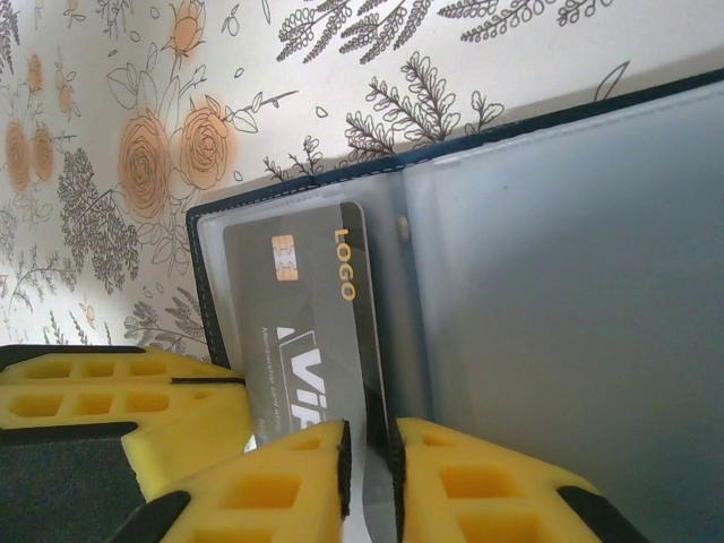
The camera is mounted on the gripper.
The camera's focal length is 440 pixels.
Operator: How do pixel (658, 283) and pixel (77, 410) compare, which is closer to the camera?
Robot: Between pixel (658, 283) and pixel (77, 410), the one closer to the camera is pixel (658, 283).
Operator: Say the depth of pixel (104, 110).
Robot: Pixel (104, 110) is at a depth of 18.3 cm.
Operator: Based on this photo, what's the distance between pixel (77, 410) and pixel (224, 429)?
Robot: The distance from pixel (77, 410) to pixel (224, 429) is 3.7 cm.
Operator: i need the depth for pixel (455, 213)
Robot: Relative to the camera, pixel (455, 213) sits at a depth of 9.3 cm.
